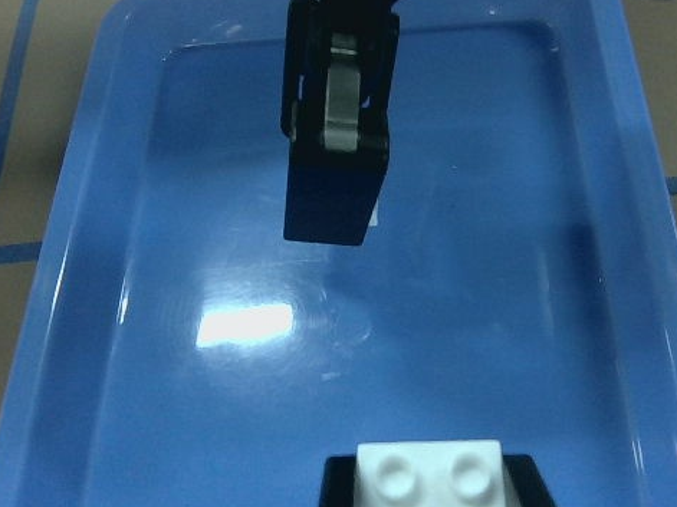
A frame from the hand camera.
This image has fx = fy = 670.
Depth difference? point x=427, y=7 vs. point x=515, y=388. Roughly 3.5 inches
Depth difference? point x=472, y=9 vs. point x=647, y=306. Roughly 4.3 inches
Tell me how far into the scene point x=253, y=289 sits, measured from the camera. Roughly 12.1 inches
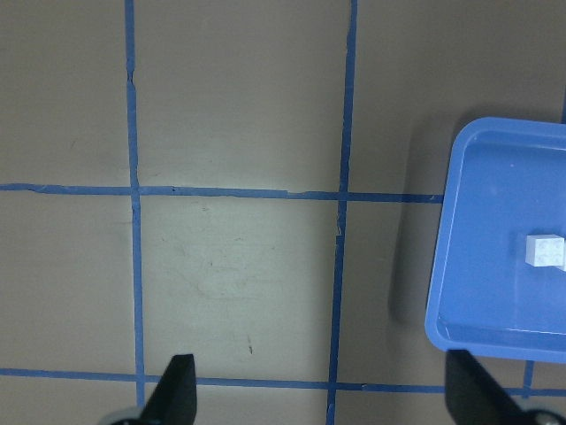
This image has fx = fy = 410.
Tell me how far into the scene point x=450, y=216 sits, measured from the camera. Roughly 17.4 inches
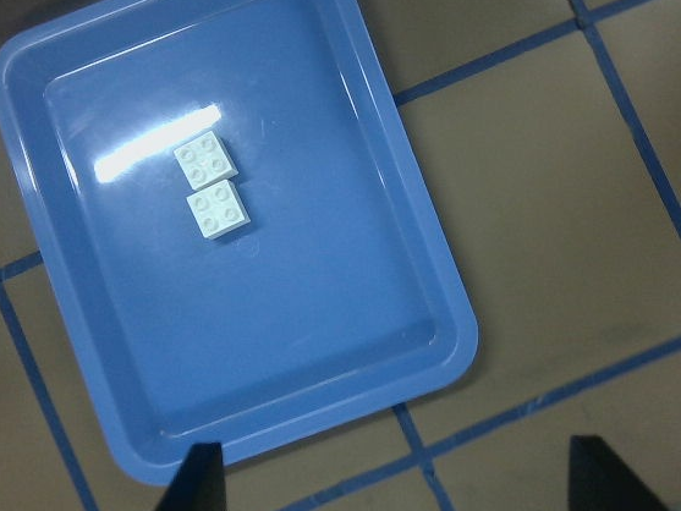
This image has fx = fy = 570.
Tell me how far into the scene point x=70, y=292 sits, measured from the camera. Roughly 15.5 inches
